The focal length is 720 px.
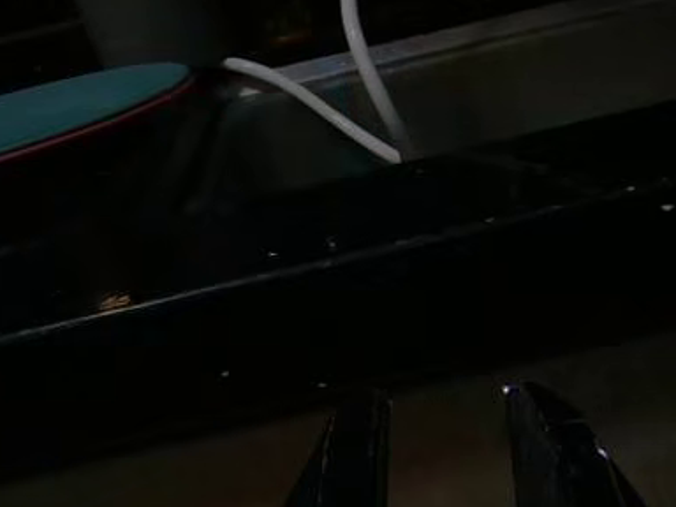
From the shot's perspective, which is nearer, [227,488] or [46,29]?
[227,488]

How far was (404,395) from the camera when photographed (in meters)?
0.26

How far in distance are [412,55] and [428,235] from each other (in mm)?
476

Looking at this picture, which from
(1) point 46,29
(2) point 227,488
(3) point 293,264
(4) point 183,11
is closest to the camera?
(3) point 293,264

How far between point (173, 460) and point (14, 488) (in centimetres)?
5.9

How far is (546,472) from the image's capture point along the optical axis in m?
0.08

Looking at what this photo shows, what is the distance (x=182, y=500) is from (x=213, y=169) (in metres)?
0.26

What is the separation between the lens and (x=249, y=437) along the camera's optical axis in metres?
0.26

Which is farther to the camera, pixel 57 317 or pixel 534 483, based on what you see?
pixel 57 317

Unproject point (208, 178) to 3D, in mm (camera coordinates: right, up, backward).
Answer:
(-80, 46, -461)

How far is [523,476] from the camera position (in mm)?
98

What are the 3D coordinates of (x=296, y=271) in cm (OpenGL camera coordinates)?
(-1.1, -0.5, -20.8)

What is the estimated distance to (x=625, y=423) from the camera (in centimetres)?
26.6

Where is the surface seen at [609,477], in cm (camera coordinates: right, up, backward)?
(3.1, -2.6, -7.7)

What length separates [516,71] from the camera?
64.6 centimetres

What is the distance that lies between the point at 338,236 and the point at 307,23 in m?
0.49

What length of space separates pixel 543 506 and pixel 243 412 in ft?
0.51

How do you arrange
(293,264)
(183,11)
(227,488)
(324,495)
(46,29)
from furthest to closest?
(46,29)
(183,11)
(227,488)
(293,264)
(324,495)

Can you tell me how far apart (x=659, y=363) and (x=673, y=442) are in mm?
42

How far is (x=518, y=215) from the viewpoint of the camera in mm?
205

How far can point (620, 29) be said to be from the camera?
0.64 meters

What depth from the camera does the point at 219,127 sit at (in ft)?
1.87

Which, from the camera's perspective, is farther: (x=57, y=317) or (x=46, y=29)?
(x=46, y=29)
